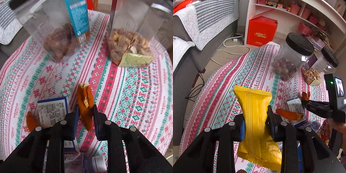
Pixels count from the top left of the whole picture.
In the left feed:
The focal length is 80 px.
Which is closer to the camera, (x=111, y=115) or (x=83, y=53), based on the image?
(x=111, y=115)

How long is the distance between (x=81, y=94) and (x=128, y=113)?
9.1 cm

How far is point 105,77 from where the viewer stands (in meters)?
0.142

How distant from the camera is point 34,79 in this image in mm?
150

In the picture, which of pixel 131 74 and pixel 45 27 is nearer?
pixel 45 27

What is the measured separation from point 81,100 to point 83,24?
0.114 m

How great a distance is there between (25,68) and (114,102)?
219 mm

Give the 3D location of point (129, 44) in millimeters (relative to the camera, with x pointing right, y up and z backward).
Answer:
(71, 69, -108)

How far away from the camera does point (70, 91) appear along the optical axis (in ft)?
0.458

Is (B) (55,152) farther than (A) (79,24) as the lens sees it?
No

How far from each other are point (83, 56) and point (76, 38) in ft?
0.140

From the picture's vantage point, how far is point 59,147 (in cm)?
4.6

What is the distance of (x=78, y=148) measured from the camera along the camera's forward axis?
0.367 feet

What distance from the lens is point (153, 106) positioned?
121mm

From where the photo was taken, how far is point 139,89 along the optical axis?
0.132 metres

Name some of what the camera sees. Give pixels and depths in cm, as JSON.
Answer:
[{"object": "tablecloth", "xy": [132, 93], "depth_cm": 13.2}, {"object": "small blue-and-white box", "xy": [52, 110], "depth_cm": 11.7}]

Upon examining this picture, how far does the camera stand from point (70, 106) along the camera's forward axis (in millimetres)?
132

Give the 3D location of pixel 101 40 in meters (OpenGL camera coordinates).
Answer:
(0.034, 0.106, -0.164)
